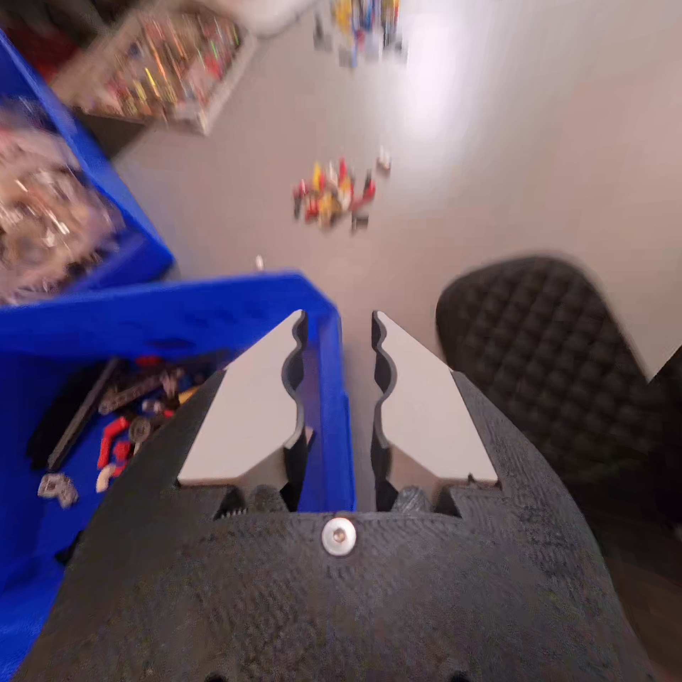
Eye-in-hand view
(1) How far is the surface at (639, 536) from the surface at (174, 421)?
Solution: 31.3 centimeters
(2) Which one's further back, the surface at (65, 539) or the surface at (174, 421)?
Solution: the surface at (65, 539)
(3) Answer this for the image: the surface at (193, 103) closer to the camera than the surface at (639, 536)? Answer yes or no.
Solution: no
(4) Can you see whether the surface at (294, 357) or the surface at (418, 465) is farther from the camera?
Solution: the surface at (294, 357)
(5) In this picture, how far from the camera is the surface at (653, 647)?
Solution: 21.9 centimeters
